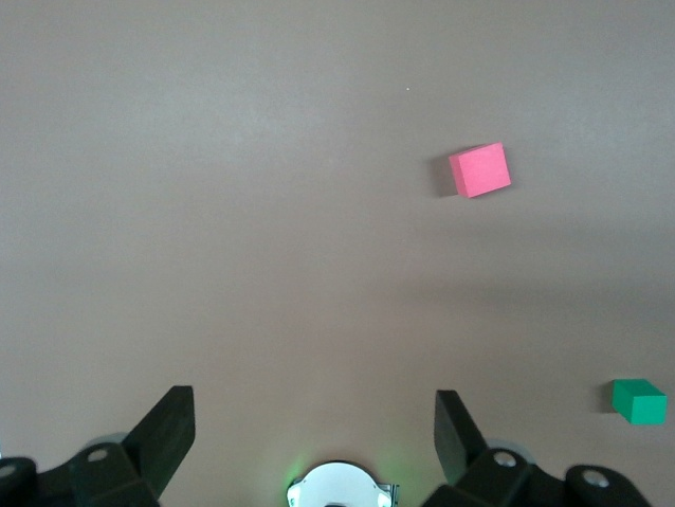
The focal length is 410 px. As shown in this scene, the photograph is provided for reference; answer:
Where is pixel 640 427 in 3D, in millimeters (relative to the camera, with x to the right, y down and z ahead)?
(514, 294, 682)

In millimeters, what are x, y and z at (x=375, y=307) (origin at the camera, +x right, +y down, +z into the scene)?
(61, 88, 666)

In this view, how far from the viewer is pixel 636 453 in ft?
2.272

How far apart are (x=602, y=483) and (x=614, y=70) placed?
25.79 inches

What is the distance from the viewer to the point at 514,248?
24.85 inches

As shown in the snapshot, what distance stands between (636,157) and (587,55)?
16.3 centimetres

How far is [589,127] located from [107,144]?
2.376ft

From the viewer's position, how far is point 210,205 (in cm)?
64.7

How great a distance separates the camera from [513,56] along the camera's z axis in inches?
22.57

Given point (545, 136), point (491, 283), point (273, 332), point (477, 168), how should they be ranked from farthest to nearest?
point (273, 332)
point (491, 283)
point (545, 136)
point (477, 168)

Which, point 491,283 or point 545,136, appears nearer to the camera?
point 545,136

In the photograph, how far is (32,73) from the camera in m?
0.621

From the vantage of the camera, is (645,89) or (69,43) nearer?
(645,89)

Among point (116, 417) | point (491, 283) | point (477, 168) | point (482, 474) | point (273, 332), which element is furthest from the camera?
point (116, 417)

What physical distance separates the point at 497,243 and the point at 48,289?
2.456 ft

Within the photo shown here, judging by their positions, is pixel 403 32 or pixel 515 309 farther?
pixel 515 309

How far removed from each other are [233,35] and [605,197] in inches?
23.53

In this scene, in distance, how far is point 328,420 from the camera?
2.352 ft

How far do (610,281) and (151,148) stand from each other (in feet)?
2.439

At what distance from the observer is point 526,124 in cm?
59.2

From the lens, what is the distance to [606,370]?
26.16 inches

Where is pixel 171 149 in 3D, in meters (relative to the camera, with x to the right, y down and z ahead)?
(-0.255, -0.159, 0.632)

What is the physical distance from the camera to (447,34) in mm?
573
